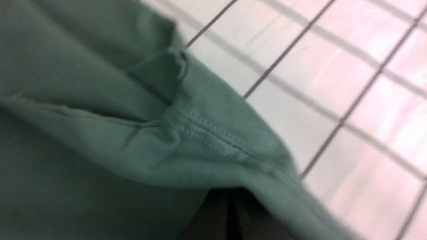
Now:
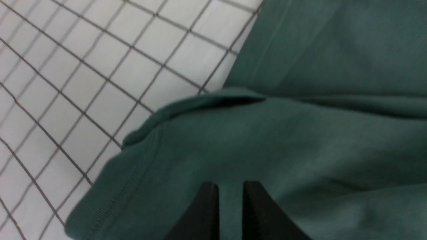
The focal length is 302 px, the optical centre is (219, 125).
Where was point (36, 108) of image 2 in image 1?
out of view
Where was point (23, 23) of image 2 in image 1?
out of view
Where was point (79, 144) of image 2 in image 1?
out of view
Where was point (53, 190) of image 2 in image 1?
out of view
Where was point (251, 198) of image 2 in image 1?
on the gripper
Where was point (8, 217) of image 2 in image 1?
out of view
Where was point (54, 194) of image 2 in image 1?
out of view
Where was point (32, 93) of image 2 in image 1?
out of view
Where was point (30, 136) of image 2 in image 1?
out of view
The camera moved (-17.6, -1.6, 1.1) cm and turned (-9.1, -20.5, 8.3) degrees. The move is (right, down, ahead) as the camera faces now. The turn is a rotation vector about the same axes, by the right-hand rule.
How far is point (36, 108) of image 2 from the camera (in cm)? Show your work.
Match in image 1: out of view, so can't triangulate
Depth by eye ≈ 31.3 cm
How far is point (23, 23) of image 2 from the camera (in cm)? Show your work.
Match in image 1: out of view, so can't triangulate
Depth by eye ≈ 37.7 cm
